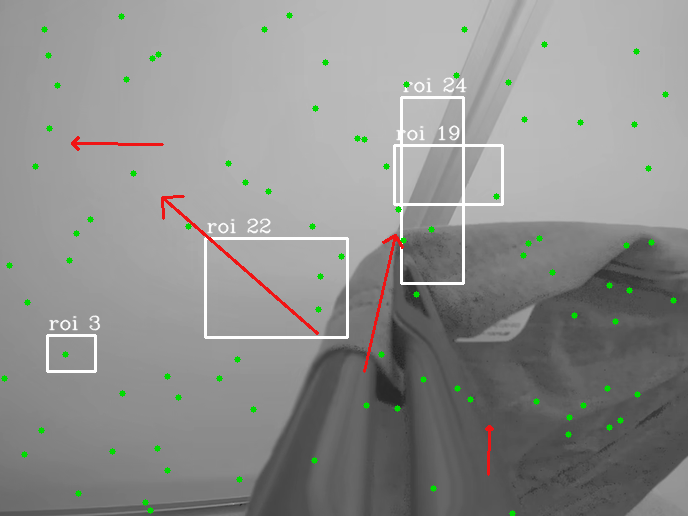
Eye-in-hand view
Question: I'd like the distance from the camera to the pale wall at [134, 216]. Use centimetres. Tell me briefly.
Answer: Maybe 35.8 cm.

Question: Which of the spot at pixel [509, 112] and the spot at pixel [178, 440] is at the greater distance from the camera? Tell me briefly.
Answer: The spot at pixel [178, 440] sits farther back.

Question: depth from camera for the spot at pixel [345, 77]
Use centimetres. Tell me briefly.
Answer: 34.1 cm from the camera.

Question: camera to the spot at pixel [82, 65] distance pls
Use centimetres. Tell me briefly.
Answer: I'd estimate 29.6 cm.

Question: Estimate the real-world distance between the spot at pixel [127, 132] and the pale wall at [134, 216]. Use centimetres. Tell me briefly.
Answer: They're about 7.9 cm apart.

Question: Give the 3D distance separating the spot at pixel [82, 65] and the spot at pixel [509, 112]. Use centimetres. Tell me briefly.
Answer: That's roughly 43.4 cm.

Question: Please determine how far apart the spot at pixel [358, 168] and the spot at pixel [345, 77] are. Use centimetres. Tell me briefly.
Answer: Best guess: 9.3 cm.

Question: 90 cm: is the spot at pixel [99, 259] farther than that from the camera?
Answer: No

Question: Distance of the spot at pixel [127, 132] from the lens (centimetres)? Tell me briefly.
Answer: I'd estimate 32.5 cm.

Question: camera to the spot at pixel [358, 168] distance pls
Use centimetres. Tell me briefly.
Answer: 38.5 cm.

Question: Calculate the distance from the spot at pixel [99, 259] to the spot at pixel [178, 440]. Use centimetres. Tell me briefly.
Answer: Looks like 27.6 cm.

